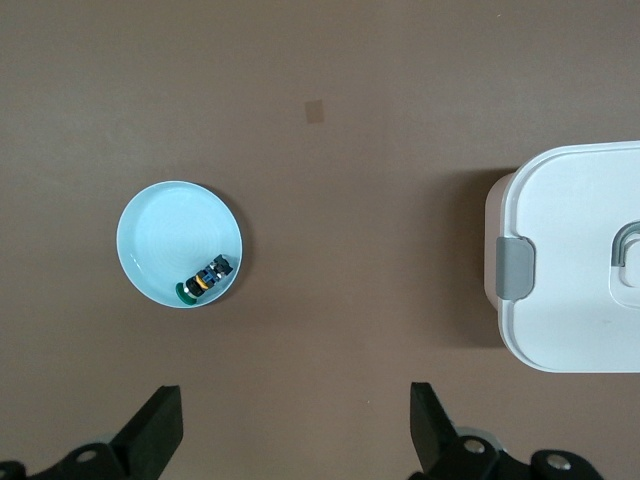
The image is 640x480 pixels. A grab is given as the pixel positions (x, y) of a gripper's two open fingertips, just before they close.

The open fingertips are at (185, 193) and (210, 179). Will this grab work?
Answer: No

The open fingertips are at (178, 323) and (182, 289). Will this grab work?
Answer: No

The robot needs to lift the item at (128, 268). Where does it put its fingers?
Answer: [[190, 268], [207, 308]]

